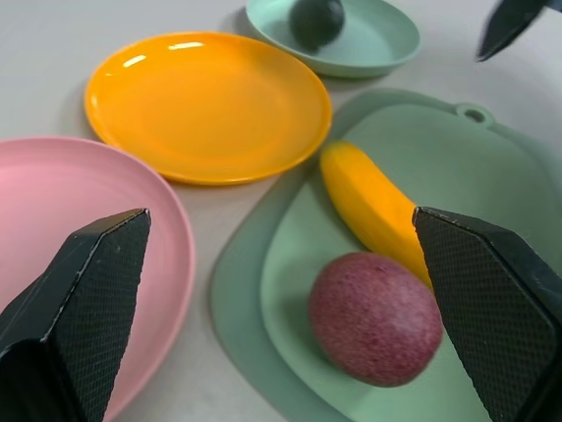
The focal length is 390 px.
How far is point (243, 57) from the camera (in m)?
0.370
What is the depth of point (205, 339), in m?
0.196
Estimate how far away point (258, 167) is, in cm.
27.7
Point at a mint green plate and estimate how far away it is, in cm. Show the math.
Position in the image: (380, 43)
Opposite edges: (243, 8), (416, 51)
Size in the image = √((416 − 243)² + (51 − 8)²) = 178 px
True size ≈ 18.4 cm
Depth = focal length × true size / size in the image = 390 × 18.4 / 178 = 40.3 cm
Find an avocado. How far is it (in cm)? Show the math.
Position in the image: (315, 17)
Opposite edges: (292, 33), (341, 3)
Size in the image = √((341 − 292)² + (33 − 3)²) = 57 px
True size ≈ 5.7 cm
Depth = focal length × true size / size in the image = 390 × 5.7 / 57 = 39.0 cm
